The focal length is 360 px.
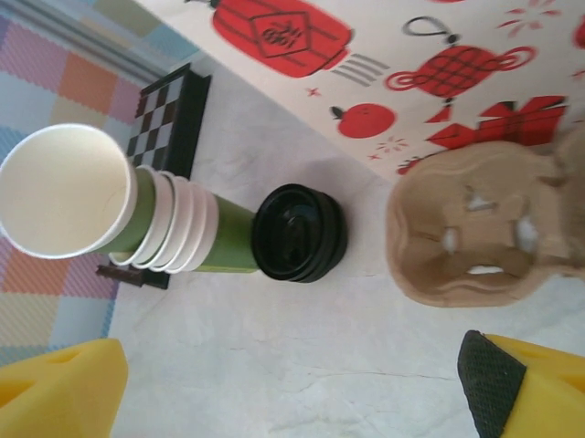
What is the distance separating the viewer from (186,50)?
664mm

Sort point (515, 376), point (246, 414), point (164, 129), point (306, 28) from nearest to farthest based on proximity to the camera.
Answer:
point (515, 376) < point (306, 28) < point (246, 414) < point (164, 129)

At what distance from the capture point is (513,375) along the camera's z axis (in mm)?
72

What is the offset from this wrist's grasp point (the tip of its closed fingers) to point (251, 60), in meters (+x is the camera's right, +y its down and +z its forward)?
(-0.019, -0.113, 0.082)

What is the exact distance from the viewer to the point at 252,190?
45.6 centimetres

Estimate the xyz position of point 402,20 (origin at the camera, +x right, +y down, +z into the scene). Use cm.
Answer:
(4.7, -8.2, 14.5)

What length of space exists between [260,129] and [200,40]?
312mm

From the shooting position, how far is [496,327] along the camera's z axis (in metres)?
0.24

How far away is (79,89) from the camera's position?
66.2 cm

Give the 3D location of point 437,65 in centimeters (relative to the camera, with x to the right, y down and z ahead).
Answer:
(7.1, -7.4, 16.9)

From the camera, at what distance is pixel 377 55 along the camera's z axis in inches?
6.50

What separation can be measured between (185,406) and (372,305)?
29.4 cm

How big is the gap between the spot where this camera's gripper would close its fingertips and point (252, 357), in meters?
0.32

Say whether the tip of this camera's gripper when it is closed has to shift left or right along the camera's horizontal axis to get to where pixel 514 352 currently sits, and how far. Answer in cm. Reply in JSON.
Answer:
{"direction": "right", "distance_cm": 4.7}

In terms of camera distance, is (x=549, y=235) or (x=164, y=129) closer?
(x=549, y=235)

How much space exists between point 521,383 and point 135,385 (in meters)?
0.58

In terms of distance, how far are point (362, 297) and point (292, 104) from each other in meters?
0.18

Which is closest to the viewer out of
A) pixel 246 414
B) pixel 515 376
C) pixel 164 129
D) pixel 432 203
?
pixel 515 376

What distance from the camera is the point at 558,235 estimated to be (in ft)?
0.62

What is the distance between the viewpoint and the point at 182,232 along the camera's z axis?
0.978 ft

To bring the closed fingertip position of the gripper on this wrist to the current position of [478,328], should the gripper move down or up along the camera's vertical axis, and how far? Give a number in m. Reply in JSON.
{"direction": "down", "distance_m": 0.041}

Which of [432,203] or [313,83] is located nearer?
[313,83]

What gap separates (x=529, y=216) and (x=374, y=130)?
0.405 feet

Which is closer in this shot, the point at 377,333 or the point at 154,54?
the point at 377,333

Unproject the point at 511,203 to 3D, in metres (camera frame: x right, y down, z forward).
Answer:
(0.156, -0.012, 0.249)

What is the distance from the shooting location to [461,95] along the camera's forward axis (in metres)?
0.19

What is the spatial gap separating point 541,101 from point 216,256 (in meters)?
0.27
